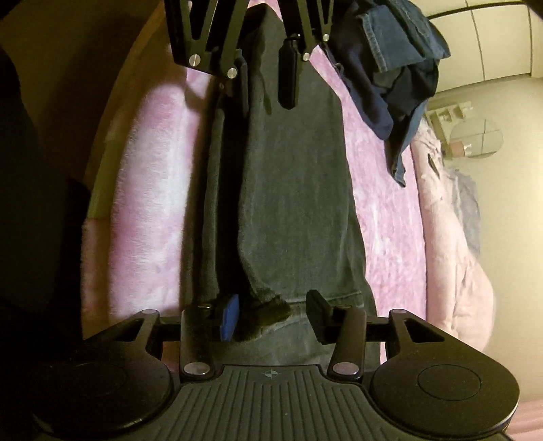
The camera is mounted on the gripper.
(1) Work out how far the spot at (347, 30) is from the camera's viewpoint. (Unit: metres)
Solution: around 0.377 metres
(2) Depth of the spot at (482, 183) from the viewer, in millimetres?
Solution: around 1202 millimetres
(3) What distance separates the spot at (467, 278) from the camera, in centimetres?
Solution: around 83.9 centimetres
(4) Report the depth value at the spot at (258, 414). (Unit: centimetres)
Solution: around 4.1 centimetres
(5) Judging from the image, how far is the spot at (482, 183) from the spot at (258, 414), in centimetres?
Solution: around 187.1 centimetres
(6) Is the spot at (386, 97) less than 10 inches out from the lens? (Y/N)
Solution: N
